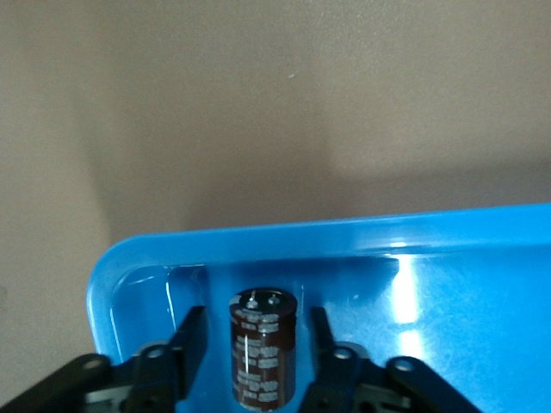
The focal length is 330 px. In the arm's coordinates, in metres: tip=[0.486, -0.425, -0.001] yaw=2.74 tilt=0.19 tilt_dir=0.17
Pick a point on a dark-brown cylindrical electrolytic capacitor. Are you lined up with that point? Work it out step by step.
Dark-brown cylindrical electrolytic capacitor: pixel (263, 311)
Where the gripper would land: (257, 336)
Error right in the picture ≈ 0.010 m
Error up in the picture ≈ 0.029 m
Picture right, in the arm's axes = (cos(yaw), sin(yaw)) = (cos(2.74), sin(2.74)) = (-0.920, 0.391)
Picture up, in the arm's axes = (-sin(yaw), cos(yaw)) = (-0.391, -0.920)
Move = error right × picture right + error up × picture up = 0.010 × (-0.920, 0.391) + 0.029 × (-0.391, -0.920) = (-0.021, -0.023) m
Goal = tip + move = (0.486, -0.425) + (-0.021, -0.023) = (0.465, -0.448) m
Distance to move = √((-0.021)² + (-0.023)²) = 0.031 m
Lined up (within 0.02 m)? 0.031 ≥ 0.02, so no
